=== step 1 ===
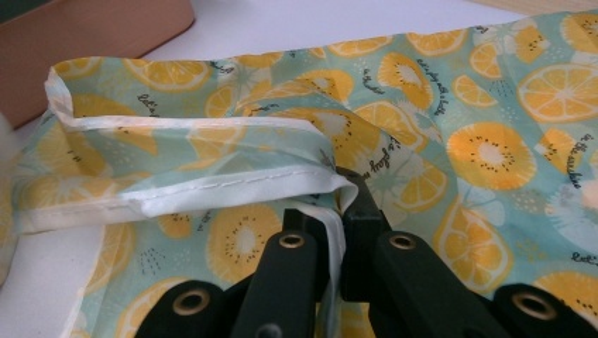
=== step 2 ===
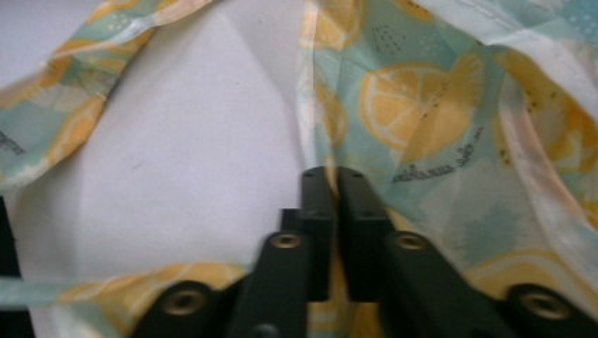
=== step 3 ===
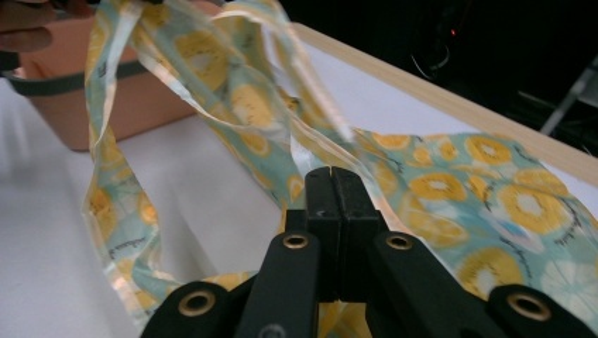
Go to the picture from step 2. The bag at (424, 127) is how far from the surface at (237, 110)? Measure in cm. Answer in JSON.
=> {"answer_cm": 7.6}
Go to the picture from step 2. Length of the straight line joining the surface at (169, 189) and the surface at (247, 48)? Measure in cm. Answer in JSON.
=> {"answer_cm": 7.5}
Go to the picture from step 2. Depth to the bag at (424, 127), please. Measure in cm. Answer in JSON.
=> {"answer_cm": 10.9}
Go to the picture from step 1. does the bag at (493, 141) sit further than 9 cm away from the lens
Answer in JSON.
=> {"answer": true}
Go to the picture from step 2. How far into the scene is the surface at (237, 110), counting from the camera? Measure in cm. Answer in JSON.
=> {"answer_cm": 13.3}
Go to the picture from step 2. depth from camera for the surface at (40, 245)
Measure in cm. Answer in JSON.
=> {"answer_cm": 11.5}
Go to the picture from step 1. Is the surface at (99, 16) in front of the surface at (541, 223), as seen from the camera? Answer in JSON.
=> {"answer": false}
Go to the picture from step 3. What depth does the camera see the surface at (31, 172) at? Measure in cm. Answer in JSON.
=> {"answer_cm": 31.3}
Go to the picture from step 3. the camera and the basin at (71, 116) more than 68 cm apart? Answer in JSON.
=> {"answer": false}
